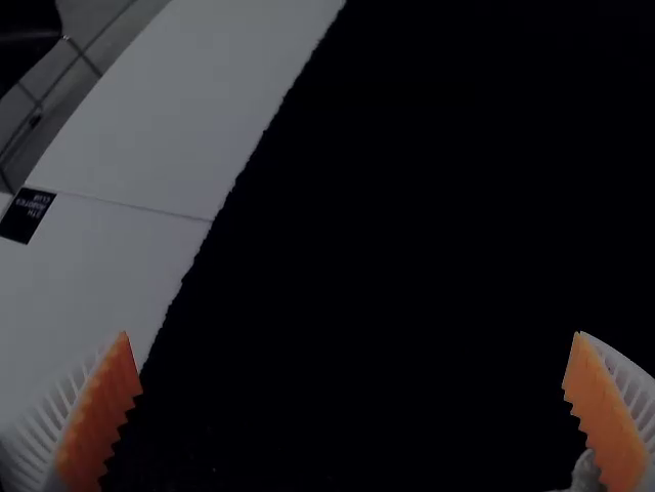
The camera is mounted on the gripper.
Q1. From the camera, how far is the surface at (136, 288)?
A1. Around 326 millimetres

Q2. Judging by depth only, is the surface at (42, 468) nearer to the viewer than the surface at (52, 42)? Reply YES or NO.
A2. YES

Q3. Quick one: depth of the surface at (132, 212)?
A3. Around 361 millimetres

